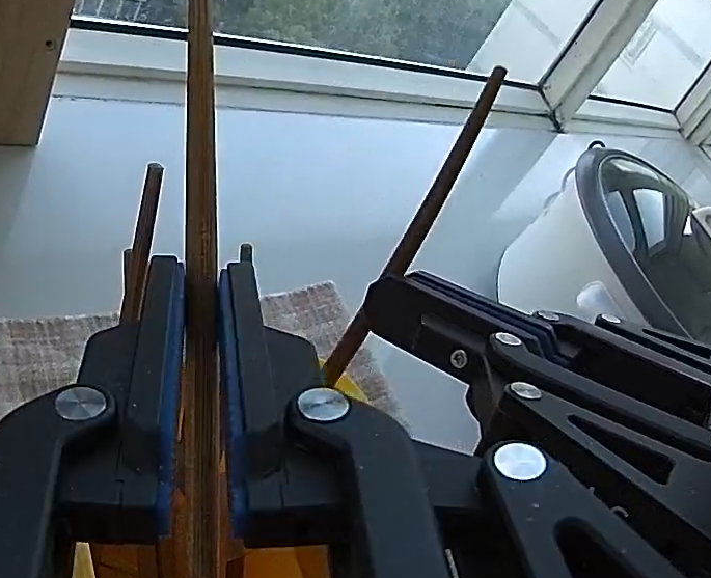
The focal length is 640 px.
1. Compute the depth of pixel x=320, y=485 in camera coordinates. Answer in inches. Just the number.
3.2
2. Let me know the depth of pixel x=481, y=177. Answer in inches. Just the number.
27.8
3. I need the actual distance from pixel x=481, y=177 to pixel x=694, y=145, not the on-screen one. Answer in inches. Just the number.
41.6
